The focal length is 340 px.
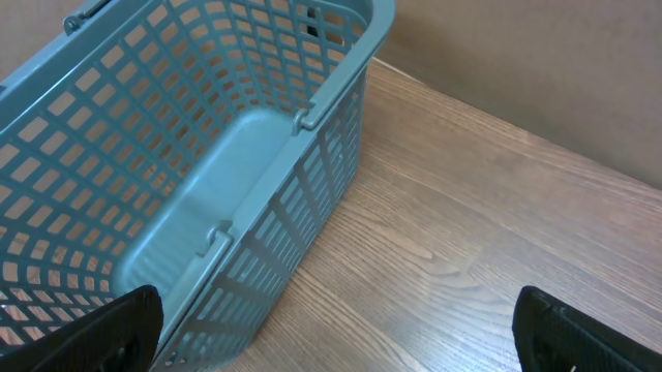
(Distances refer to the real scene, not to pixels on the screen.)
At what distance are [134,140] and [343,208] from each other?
29.7 cm

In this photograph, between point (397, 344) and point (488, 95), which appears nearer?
point (397, 344)

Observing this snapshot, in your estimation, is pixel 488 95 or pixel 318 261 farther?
pixel 488 95

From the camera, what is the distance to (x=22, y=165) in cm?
33.3

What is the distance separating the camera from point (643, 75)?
1.264 feet

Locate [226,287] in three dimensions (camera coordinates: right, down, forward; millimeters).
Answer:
(-84, 79, 263)

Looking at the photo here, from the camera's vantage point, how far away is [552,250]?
1.453 ft

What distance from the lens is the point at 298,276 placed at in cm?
46.9

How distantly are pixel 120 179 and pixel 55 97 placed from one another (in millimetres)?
123

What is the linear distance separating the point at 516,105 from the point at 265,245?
0.461 meters

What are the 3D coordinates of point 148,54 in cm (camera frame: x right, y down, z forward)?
(-22.2, -16.0, 40.1)

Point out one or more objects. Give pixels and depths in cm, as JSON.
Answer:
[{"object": "basket", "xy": [185, 176], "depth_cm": 52.4}]

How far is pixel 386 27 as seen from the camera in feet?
0.881

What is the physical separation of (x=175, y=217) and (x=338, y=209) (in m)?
0.249

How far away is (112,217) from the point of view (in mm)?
440

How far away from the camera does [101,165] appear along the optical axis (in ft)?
1.321

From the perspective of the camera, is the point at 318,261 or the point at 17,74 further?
the point at 318,261

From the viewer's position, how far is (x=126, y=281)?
0.473m
